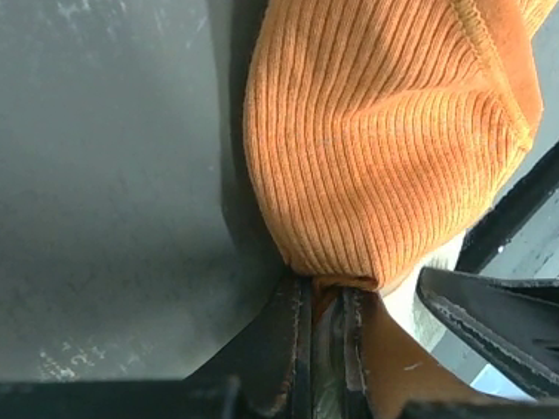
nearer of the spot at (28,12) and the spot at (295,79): the spot at (28,12)
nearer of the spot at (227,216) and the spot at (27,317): the spot at (27,317)
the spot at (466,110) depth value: 116 millimetres
